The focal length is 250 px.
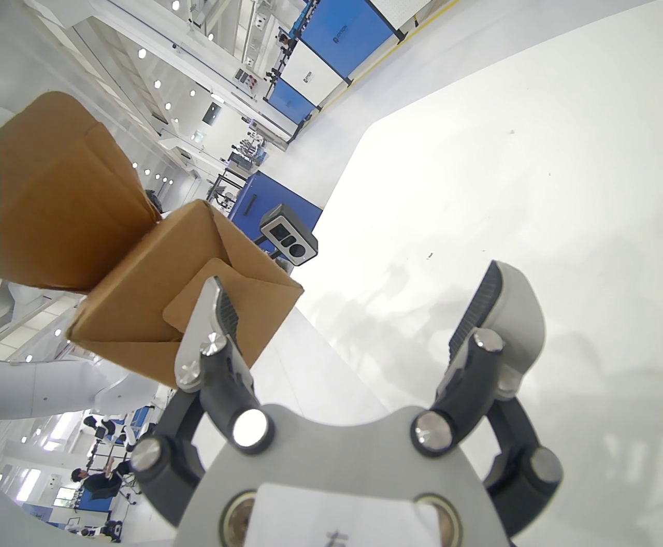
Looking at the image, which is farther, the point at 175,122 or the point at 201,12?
the point at 175,122

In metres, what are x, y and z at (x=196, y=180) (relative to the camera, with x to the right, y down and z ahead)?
(-3.528, -2.093, 5.963)

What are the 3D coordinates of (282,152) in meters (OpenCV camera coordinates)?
(-1.355, -2.688, 5.862)

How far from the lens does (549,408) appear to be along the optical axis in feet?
0.650

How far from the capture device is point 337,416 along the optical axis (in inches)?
53.64

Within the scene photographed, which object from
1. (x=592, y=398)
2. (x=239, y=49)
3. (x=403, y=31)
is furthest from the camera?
(x=239, y=49)

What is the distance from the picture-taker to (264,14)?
170.60 inches

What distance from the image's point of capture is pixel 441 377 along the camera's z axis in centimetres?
27.8

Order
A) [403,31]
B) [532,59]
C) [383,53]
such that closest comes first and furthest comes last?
[532,59]
[403,31]
[383,53]

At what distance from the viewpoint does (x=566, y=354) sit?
0.205m

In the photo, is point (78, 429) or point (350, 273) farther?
point (78, 429)

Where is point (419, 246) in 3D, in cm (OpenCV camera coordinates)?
(12.5, -3.0, 39.2)

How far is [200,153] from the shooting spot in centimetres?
577.2

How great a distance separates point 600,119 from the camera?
0.865ft

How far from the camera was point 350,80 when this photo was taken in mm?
4272

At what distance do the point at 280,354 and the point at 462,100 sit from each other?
215.7 centimetres

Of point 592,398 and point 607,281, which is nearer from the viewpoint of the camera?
point 592,398

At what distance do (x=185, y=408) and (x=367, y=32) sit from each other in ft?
15.756

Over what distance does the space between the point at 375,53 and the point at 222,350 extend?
5204 mm

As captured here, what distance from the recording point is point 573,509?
15.9 centimetres

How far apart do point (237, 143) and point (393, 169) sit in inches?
256.82

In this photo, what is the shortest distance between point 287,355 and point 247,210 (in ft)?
4.139

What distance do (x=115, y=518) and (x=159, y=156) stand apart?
24.479 ft
